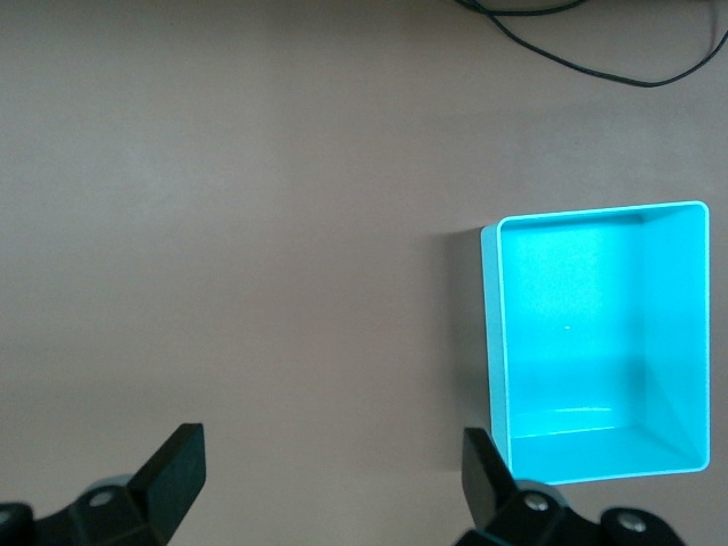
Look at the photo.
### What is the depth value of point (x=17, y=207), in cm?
56.8 cm

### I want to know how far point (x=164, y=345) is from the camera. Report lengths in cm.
59.0 cm

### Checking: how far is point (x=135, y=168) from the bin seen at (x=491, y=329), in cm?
50.2 cm

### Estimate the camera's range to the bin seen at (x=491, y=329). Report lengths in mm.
559 mm

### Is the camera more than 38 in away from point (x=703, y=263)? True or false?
false

